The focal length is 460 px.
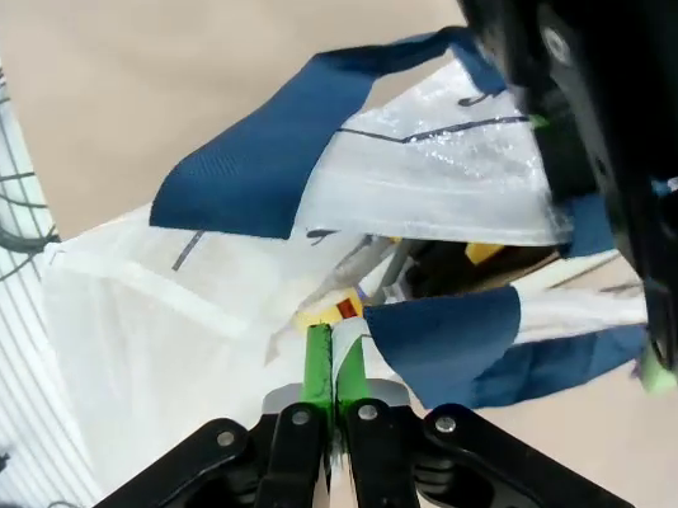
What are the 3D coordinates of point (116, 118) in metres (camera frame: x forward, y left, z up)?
(0.332, 0.179, 0.109)

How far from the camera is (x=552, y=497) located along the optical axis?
7.4 centimetres

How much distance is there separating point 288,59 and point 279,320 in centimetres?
20.5

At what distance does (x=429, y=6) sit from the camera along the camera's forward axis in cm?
33.1

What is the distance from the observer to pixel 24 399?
51.0 centimetres

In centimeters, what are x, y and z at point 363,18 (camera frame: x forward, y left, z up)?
(33.1, -2.1, 18.4)

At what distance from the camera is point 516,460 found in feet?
0.282

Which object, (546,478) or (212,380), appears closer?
(546,478)

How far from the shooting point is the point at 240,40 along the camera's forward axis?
329 mm

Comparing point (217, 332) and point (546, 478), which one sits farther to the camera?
point (217, 332)

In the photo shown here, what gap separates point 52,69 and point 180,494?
38.2 cm

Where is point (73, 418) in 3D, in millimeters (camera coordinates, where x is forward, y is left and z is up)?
(517, 351, -221)

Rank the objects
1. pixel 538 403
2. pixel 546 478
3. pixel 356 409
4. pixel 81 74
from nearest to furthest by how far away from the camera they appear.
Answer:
pixel 546 478, pixel 356 409, pixel 81 74, pixel 538 403

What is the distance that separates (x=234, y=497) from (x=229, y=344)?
0.275m

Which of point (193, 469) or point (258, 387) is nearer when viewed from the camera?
point (193, 469)

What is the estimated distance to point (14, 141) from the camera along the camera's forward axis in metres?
0.459

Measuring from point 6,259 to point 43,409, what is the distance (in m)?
0.208

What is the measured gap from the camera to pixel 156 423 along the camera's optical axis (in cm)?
37.7

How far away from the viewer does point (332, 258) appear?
0.350 meters

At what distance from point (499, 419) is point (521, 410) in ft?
0.073

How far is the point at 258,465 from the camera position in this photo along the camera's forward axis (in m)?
0.095

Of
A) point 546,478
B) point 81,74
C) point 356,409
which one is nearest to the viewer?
point 546,478

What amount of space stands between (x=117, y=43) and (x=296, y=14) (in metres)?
0.149
